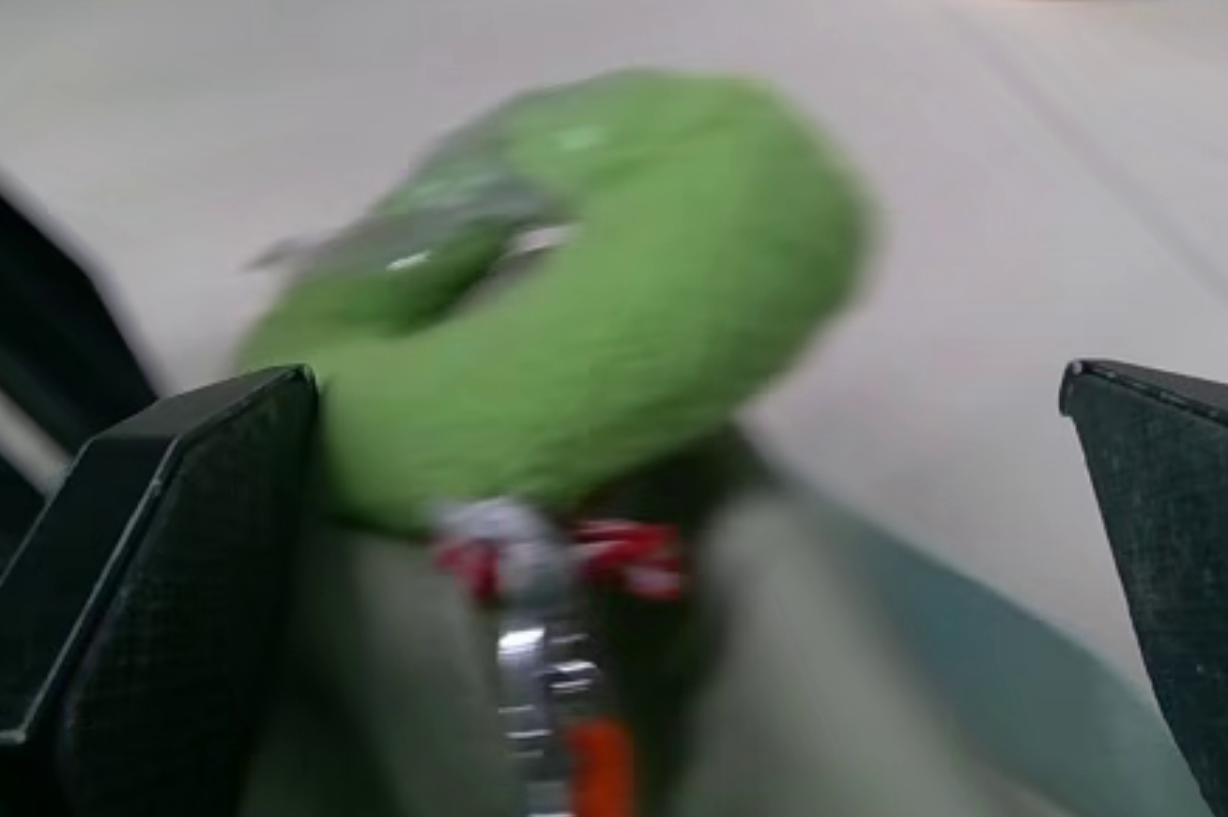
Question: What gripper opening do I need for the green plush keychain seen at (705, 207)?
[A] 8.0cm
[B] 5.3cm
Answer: B

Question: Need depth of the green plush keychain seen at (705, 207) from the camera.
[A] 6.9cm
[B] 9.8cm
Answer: B

